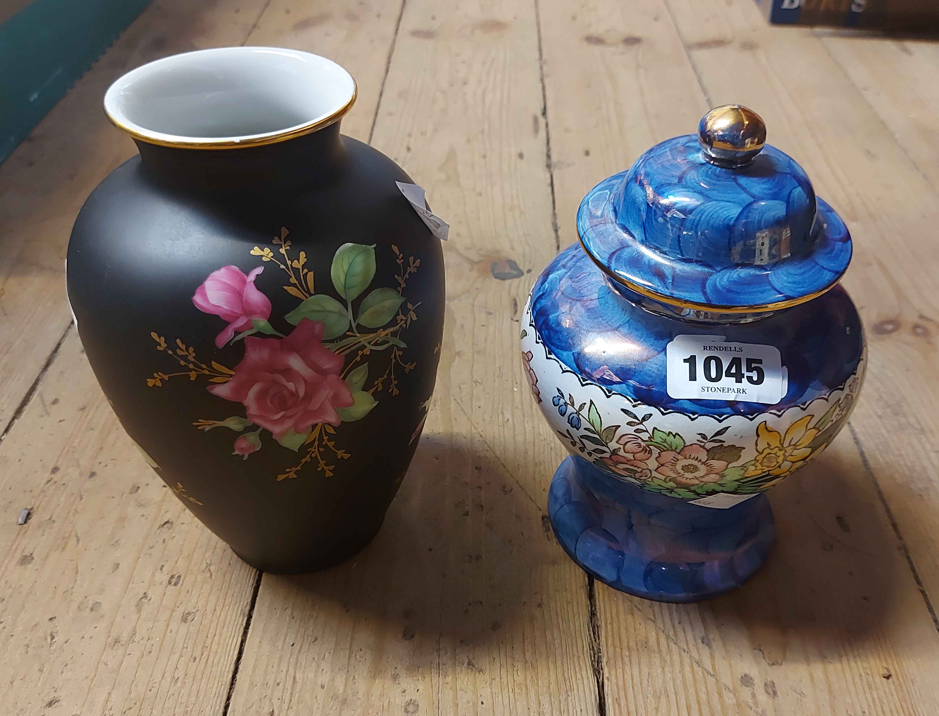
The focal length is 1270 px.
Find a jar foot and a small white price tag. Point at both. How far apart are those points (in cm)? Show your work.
Jar foot: at (656, 536), depth ≈ 58.2 cm
Small white price tag: at (724, 371), depth ≈ 50.7 cm
Gap in the image plane ≈ 7.8 cm
Depth gap = 58.2 - 50.7 = 7.5 cm
Total distance = √(gap in the image plane² + depth gap²) = √(7.8² + 7.5²) = 10.8 cm
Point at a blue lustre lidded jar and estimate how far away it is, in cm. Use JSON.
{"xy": [690, 357], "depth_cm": 51.1}
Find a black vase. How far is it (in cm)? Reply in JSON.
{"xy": [258, 303], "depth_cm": 47.9}
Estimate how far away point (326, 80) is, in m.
0.517
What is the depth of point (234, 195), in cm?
48.5
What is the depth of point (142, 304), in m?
0.481
